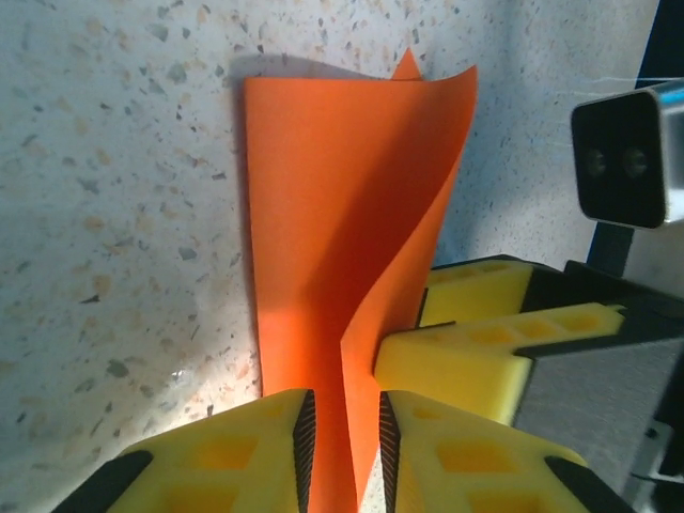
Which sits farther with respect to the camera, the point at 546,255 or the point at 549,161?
the point at 546,255

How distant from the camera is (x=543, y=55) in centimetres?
22.4

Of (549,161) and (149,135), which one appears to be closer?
(149,135)

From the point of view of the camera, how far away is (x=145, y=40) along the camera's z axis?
0.07m

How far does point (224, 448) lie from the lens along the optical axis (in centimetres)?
7.0

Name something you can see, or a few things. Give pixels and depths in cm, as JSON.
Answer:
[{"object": "orange sheet", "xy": [343, 214], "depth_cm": 11.6}]

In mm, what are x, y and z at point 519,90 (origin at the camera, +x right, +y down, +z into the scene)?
(90, -84, 210)

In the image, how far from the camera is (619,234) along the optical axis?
571 millimetres

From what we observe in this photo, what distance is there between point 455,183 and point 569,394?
0.11 metres

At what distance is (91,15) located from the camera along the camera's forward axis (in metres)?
0.06

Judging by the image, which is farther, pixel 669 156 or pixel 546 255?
pixel 546 255

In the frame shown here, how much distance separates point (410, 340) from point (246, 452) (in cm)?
5.5

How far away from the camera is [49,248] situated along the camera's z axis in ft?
0.22

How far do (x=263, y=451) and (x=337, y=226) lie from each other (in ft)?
0.21

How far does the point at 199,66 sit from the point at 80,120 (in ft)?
0.08

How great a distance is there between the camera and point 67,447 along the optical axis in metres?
0.08

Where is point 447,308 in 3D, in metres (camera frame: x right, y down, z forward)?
(0.038, 0.019, 0.150)

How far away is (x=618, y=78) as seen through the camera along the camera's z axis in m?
0.40
